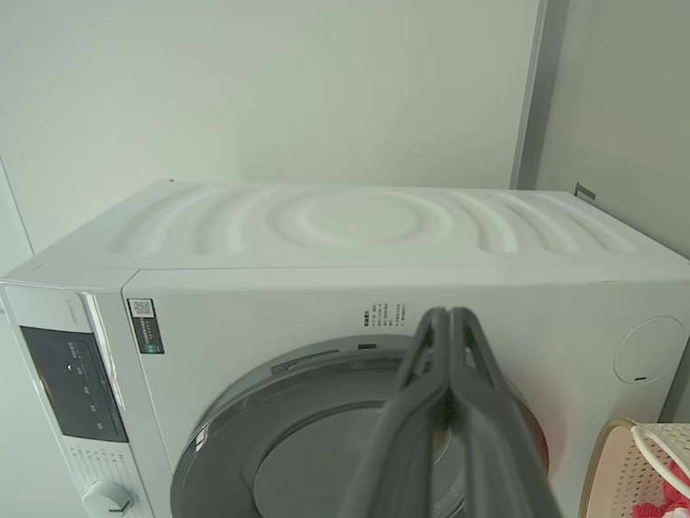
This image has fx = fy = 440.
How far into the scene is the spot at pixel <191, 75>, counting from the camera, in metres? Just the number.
0.983
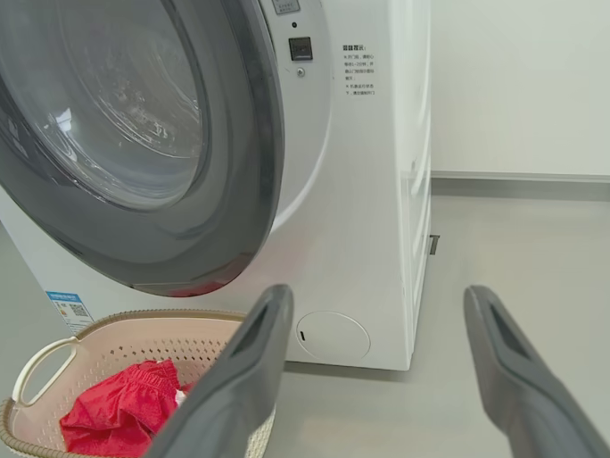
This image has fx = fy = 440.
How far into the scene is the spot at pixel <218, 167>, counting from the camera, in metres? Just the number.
0.401
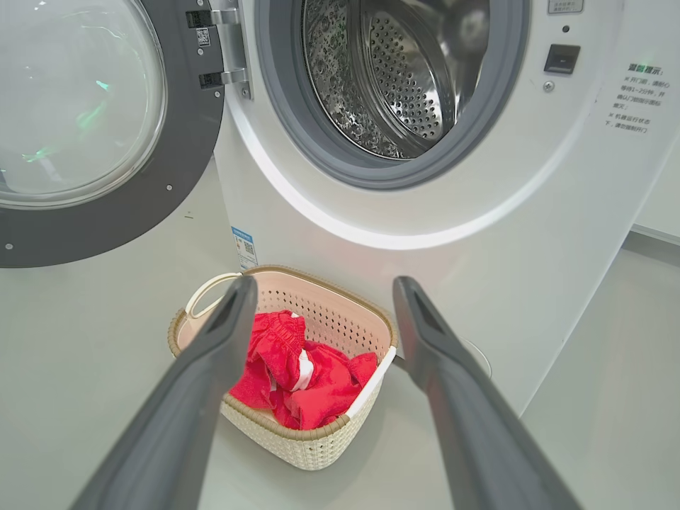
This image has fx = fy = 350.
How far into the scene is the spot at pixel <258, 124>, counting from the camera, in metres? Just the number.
0.527
